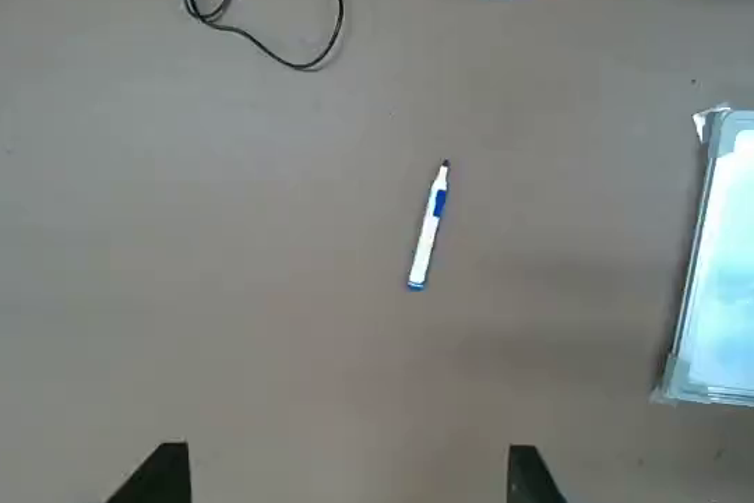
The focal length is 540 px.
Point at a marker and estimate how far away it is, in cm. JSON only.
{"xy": [439, 186], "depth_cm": 55.6}
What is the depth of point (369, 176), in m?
0.564
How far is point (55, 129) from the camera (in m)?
0.578
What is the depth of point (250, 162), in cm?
57.0
